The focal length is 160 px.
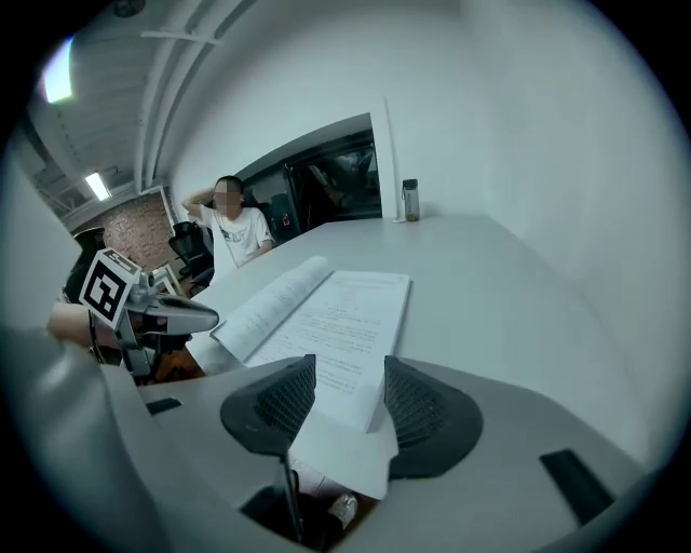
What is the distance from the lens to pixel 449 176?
67.7cm

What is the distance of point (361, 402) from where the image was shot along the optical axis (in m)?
0.132

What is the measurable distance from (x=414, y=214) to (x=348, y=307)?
2.224 ft

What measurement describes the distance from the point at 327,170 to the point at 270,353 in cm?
147.6

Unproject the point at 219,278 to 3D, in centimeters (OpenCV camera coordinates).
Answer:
(-90.6, 0.2, 97.2)

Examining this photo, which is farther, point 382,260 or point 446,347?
point 382,260

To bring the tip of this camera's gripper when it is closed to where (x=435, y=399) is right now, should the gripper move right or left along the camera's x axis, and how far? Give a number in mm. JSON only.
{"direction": "right", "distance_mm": 45}

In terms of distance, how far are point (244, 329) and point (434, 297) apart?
299 millimetres

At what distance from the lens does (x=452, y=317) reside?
0.202 metres

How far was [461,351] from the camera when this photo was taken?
0.155 meters

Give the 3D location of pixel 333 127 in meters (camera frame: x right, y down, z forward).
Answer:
(-0.099, -0.940, 0.808)

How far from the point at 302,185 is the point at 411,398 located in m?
1.776

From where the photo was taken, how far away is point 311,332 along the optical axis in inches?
8.63

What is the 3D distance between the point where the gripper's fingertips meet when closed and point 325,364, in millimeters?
83

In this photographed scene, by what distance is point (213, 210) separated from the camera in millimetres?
952

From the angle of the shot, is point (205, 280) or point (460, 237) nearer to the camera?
point (460, 237)

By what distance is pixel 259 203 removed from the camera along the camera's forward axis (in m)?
1.091

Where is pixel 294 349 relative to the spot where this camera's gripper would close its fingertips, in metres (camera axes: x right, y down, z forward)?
(-0.064, 0.040, 0.090)

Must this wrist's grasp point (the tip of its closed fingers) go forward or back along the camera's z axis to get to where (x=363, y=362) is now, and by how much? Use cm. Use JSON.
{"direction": "forward", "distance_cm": 6.3}

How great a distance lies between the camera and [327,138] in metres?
0.981

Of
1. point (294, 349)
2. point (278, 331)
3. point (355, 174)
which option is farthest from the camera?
point (355, 174)

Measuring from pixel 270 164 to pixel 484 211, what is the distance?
1.739 metres

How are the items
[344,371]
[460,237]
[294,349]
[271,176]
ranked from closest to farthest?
1. [344,371]
2. [294,349]
3. [460,237]
4. [271,176]

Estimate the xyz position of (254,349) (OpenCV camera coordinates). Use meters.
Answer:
(-0.137, 0.104, 0.206)

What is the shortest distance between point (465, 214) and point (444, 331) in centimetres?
83.6

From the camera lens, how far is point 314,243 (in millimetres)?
669

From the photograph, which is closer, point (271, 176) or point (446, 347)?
point (446, 347)
